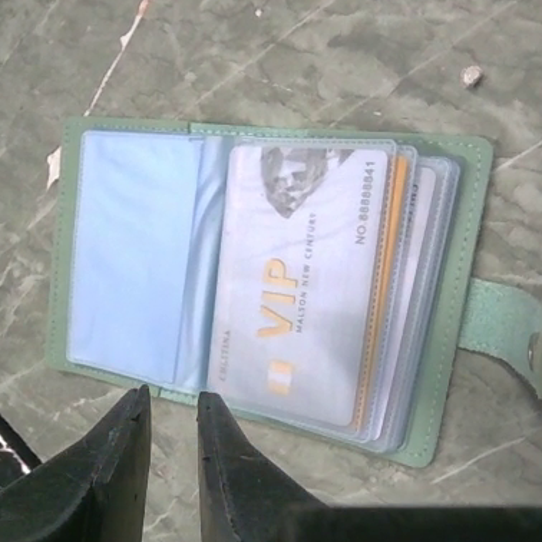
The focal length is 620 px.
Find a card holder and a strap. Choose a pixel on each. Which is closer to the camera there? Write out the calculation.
Card holder: at (135, 300), depth ≈ 23.9 cm
Strap: at (506, 317), depth ≈ 18.6 cm
Depths: 18.6 < 23.9
Answer: strap
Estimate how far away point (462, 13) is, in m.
0.185
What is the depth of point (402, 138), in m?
0.193
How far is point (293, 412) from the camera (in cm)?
20.7
